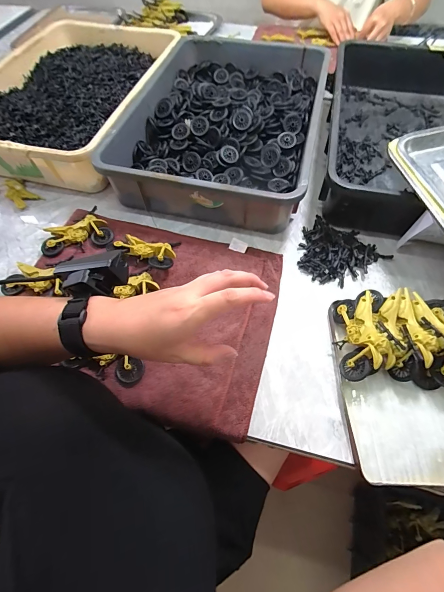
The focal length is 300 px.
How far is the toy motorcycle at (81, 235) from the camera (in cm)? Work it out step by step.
Edge pixels: (41, 252), (107, 222)
True span: about 12.4 cm
Apparent span = sqrt((107 - 41)^2 + (252 - 222)^2) = 72 px
Distance from the camera = focal length * true span / apparent span = 300 * 12.4 / 72 = 51.7 cm
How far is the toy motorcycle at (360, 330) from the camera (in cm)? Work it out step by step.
Edge pixels: (342, 301), (362, 380)
True span: about 11.1 cm
Apparent span = sqrt((362 - 342)^2 + (380 - 301)^2) = 81 px
Distance from the camera = focal length * true span / apparent span = 300 * 11.1 / 81 = 41.1 cm
